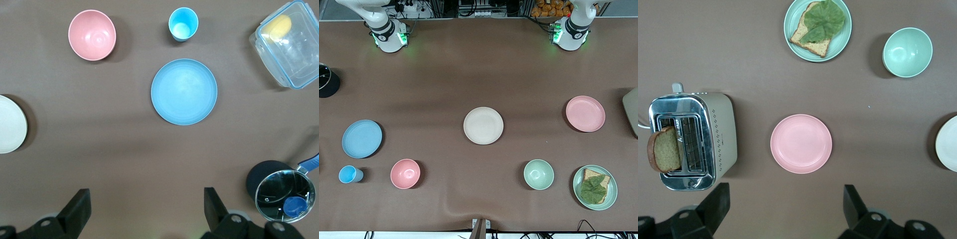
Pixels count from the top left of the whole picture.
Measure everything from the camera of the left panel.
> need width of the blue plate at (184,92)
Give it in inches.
7.9 in
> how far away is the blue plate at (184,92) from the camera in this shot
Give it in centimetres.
59.6 cm
